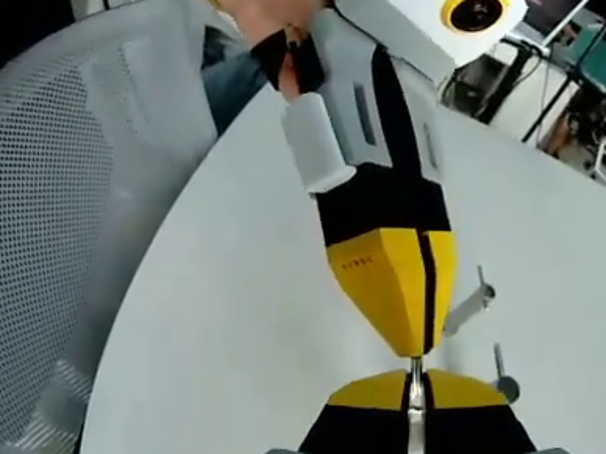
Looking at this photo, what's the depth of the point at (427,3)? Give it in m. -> 0.099 m
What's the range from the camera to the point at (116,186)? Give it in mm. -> 261 mm
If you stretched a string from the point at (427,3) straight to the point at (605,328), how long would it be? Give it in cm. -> 41.6 cm
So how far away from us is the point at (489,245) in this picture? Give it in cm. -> 32.3 cm
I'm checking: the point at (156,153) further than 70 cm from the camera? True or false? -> false
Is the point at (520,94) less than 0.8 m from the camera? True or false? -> false
